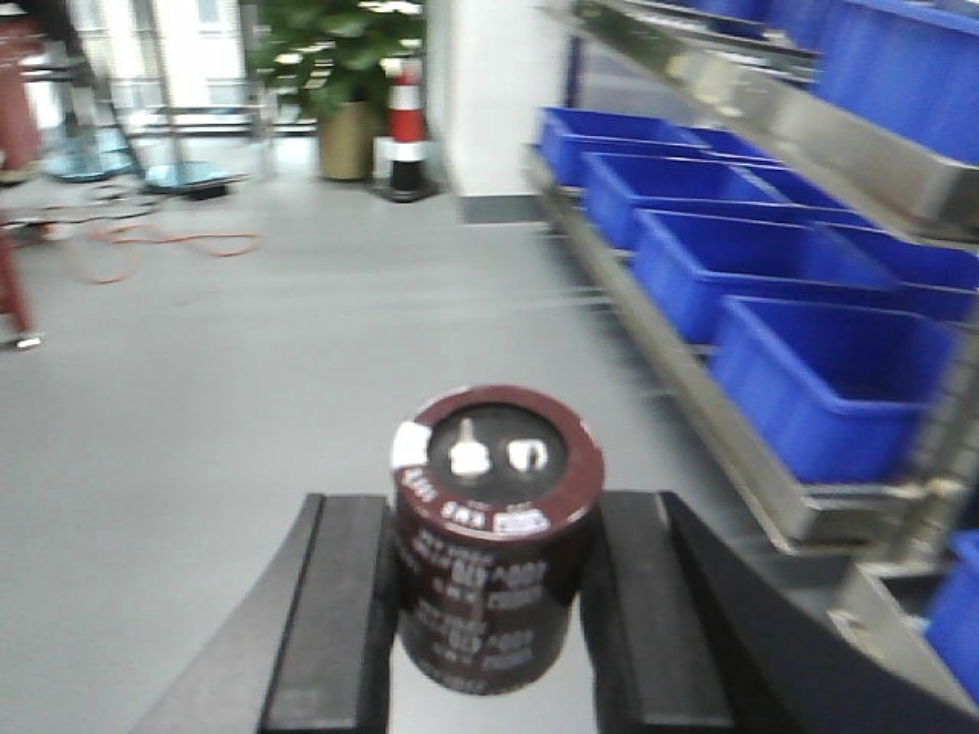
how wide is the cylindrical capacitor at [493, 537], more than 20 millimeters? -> Yes.
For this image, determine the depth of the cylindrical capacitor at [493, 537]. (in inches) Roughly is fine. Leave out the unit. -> 4
